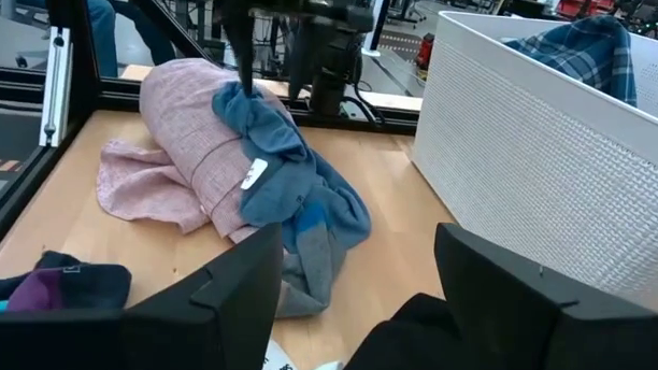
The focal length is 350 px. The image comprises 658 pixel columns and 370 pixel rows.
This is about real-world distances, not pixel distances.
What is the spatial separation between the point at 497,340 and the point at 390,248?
1.057 feet

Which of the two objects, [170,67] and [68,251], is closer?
[68,251]

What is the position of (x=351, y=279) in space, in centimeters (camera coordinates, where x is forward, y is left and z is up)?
(34.4, -2.2, -9.3)

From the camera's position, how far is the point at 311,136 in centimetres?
56.8

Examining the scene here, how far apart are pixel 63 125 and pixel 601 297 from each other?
551 millimetres

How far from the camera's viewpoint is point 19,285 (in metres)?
0.247

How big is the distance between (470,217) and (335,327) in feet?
0.752

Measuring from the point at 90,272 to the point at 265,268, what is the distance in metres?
0.256

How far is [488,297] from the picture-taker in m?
0.076

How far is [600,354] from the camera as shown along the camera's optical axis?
0.051 meters

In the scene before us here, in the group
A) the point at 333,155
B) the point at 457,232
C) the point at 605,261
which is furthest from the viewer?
the point at 333,155

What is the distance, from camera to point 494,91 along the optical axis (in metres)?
0.367

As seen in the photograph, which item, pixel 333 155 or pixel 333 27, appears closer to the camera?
pixel 333 27

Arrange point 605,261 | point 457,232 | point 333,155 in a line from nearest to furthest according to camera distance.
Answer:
point 457,232 → point 605,261 → point 333,155

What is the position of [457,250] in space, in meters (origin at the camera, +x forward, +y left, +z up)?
(0.089, -0.033, -0.017)

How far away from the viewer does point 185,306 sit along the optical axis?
5.8 centimetres

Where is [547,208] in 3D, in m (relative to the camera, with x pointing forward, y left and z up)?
(0.321, -0.202, -0.021)

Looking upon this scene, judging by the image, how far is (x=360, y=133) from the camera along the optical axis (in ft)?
2.013

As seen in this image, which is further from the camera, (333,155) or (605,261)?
(333,155)

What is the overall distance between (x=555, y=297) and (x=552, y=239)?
0.307 meters

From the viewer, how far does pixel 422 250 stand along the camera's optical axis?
0.402 metres

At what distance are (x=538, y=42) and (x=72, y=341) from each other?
1.677 feet

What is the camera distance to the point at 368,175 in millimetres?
507
